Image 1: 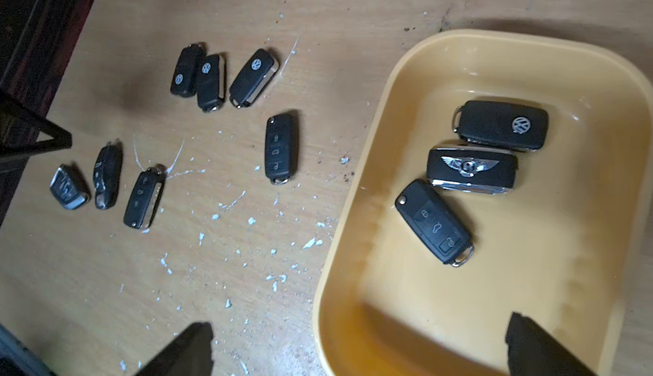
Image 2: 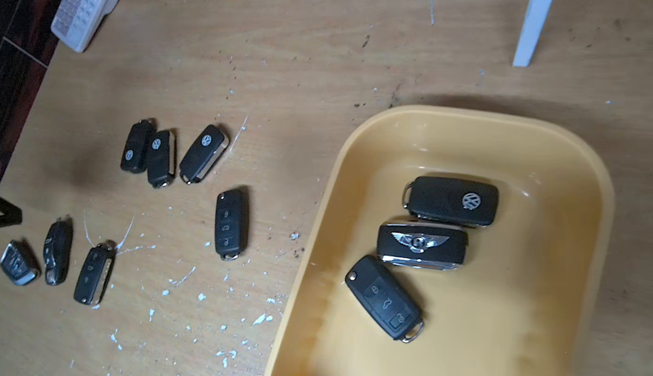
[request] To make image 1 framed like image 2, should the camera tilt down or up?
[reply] up
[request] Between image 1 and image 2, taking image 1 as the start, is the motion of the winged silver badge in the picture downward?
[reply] yes
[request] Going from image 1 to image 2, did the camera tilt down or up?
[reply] up
